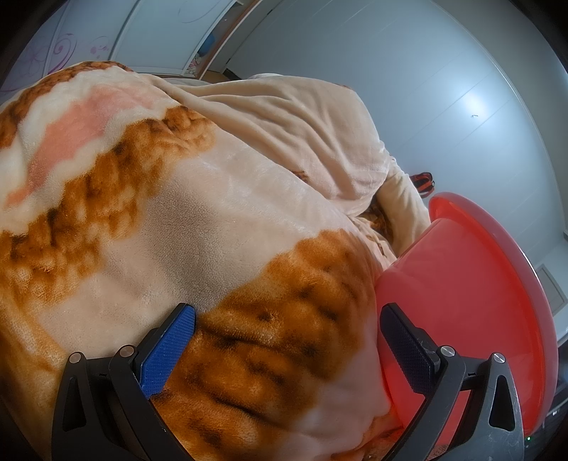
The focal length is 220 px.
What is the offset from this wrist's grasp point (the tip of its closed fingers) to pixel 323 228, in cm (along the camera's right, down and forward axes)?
(2.6, -4.5, 2.5)

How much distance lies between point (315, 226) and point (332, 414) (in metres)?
0.12

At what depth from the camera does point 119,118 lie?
0.283 feet

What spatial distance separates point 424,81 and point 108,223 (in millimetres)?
3371

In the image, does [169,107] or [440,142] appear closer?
[169,107]

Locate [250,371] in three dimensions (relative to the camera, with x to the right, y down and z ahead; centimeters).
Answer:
(-1.6, 5.6, 8.2)

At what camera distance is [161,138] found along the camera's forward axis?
0.330ft

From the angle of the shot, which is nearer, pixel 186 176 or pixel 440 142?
pixel 186 176

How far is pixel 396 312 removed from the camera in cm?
9.4

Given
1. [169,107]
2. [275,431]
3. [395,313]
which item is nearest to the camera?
[275,431]

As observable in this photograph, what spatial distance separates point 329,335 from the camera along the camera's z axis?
0.353 ft

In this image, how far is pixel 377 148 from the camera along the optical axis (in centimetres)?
32.7

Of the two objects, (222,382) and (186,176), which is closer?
(222,382)

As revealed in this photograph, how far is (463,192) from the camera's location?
7.648ft

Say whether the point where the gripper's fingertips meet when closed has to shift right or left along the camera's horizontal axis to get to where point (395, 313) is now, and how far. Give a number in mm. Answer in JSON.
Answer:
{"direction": "right", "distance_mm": 53}

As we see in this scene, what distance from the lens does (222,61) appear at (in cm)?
256.8

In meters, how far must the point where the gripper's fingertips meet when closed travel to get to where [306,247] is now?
0.03

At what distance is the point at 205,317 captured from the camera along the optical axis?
0.09 m

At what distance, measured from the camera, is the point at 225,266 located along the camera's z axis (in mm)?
98

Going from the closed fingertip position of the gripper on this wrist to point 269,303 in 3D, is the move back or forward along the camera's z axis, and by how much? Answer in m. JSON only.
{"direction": "back", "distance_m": 0.030}

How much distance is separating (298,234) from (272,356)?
0.07 metres

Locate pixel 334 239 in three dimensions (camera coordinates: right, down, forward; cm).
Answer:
(3.3, -0.2, 15.4)

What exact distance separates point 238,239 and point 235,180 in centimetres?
4.4

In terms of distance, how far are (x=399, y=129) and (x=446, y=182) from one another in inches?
38.36

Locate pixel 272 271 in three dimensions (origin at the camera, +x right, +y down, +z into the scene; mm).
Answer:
(-7, 14, 108)

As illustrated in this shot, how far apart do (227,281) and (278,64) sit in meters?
3.63

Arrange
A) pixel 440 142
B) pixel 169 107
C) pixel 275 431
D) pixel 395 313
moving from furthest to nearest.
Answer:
pixel 440 142, pixel 169 107, pixel 395 313, pixel 275 431
